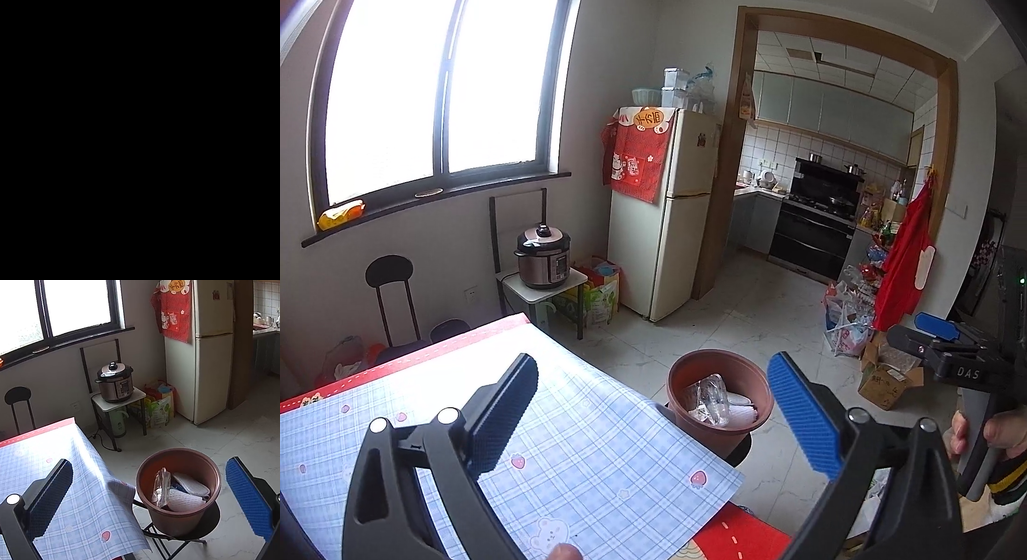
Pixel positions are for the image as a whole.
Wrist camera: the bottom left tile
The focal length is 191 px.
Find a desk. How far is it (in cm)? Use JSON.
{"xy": [4, 477], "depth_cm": 51.1}
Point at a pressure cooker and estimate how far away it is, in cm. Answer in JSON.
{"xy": [116, 381], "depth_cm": 138.1}
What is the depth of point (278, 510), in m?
0.06
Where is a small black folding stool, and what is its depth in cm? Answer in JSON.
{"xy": [182, 539], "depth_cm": 57.7}
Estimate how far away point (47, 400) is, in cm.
149.7
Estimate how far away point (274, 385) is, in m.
2.43
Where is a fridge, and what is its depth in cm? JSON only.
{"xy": [200, 347], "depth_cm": 141.6}
